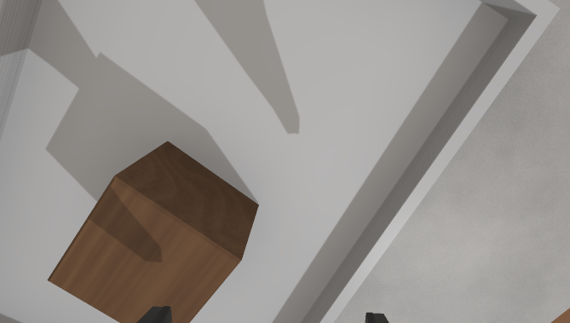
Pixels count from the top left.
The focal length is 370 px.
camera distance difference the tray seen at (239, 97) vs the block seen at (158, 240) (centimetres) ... 3.9
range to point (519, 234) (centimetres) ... 19.8
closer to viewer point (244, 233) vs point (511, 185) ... point (244, 233)
